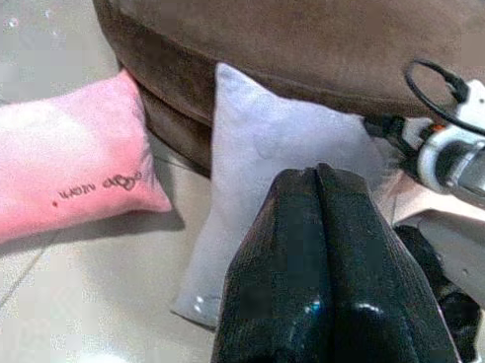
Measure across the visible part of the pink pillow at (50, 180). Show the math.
Real size ~ 21.1 cm
Opposite edges: (32, 101), (62, 227)
Apparent size = sqrt((62 - 32)**2 + (227 - 101)**2) = 130 px
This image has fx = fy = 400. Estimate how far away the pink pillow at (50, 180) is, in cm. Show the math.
Distance = focal length * real size / apparent size = 400 * 21.1 / 130 = 64.9 cm
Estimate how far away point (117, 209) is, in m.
0.62
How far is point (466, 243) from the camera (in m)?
0.38
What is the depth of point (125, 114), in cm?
64.1
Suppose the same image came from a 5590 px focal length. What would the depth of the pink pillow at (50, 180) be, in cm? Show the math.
Distance = focal length * real size / apparent size = 5590 * 21.1 / 130 = 907.3 cm
